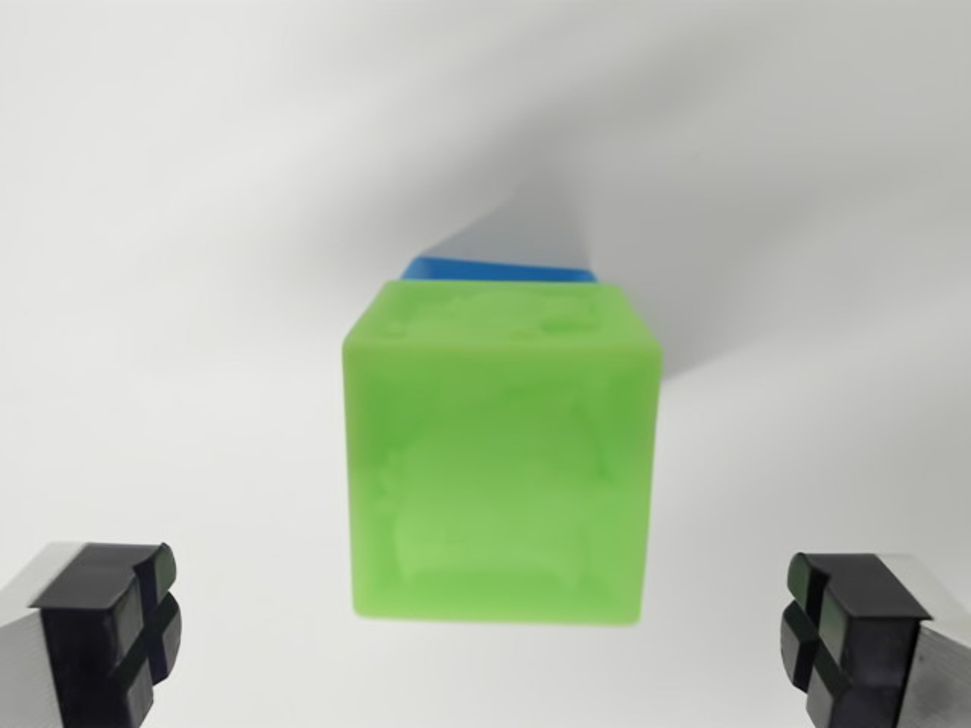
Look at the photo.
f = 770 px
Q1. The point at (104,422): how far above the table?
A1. 0.0 centimetres

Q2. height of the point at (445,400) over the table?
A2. 10.6 centimetres

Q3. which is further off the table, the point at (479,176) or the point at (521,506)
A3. the point at (521,506)

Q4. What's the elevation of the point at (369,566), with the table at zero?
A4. 10.5 centimetres

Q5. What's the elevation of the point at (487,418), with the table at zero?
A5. 10.5 centimetres

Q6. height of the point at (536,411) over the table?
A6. 10.5 centimetres

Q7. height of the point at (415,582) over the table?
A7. 10.5 centimetres

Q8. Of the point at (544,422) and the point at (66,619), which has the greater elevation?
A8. the point at (66,619)

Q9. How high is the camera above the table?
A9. 22.5 centimetres

